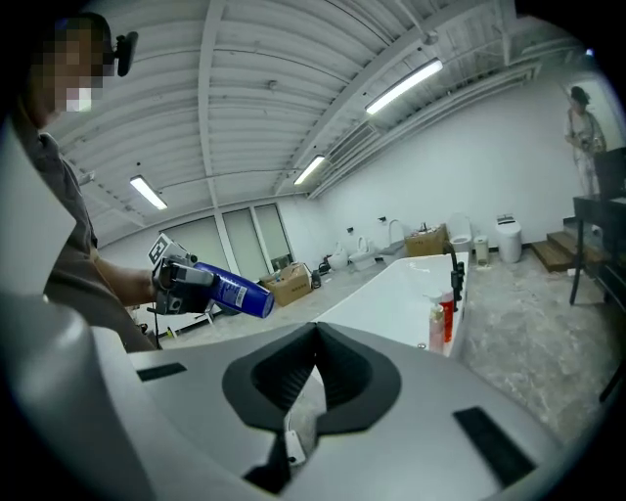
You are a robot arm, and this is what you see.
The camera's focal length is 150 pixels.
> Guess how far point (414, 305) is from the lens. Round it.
about 1.3 metres
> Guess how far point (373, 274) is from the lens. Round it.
about 3.0 metres
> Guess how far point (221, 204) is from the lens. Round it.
about 3.5 metres
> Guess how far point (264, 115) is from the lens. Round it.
about 1.6 metres
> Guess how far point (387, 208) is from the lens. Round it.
about 3.2 metres
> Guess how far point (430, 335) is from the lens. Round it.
about 0.3 metres
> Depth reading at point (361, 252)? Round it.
about 3.6 metres
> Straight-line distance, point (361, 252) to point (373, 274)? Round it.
about 0.8 metres
